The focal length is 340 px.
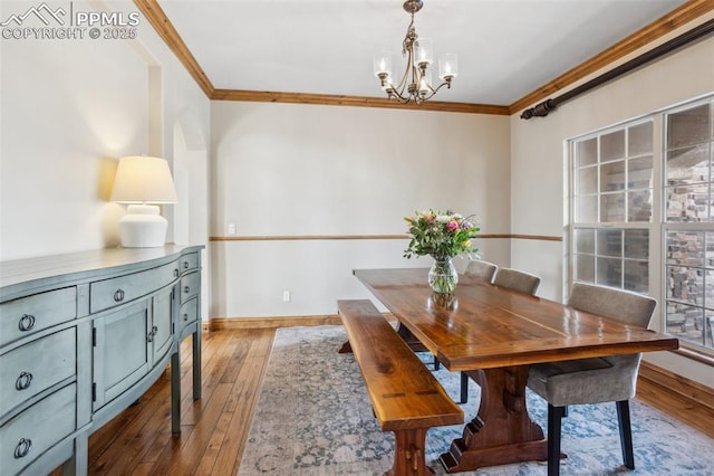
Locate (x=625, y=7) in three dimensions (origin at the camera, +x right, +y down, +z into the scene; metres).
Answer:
(1.78, -1.53, 2.28)

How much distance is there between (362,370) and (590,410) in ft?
5.05

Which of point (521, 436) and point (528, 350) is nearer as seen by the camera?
point (528, 350)

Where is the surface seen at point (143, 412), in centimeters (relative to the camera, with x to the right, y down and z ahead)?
(-131, 107, 211)

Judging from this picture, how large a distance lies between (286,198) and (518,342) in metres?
3.03

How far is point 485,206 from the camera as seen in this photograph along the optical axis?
425 cm

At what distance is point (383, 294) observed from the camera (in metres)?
2.14

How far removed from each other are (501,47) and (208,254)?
3.38 m

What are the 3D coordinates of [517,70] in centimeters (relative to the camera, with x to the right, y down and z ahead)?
(151, -158, 326)

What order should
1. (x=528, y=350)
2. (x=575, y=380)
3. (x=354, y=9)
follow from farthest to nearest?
(x=354, y=9) → (x=575, y=380) → (x=528, y=350)

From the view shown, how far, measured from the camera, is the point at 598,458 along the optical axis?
1.68 metres

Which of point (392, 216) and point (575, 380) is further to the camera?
point (392, 216)

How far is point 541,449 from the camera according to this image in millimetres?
1652

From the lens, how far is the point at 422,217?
2059 mm

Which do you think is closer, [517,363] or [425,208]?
[517,363]

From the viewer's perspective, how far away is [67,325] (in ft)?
3.36

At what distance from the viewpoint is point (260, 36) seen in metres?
2.63

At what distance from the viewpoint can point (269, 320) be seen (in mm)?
3820

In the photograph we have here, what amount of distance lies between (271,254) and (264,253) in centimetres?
7

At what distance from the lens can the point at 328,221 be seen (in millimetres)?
3912

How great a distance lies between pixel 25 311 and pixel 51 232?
0.96m

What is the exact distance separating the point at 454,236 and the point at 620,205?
2000mm

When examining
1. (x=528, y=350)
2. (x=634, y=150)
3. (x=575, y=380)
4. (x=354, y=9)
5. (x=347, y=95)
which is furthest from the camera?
(x=347, y=95)
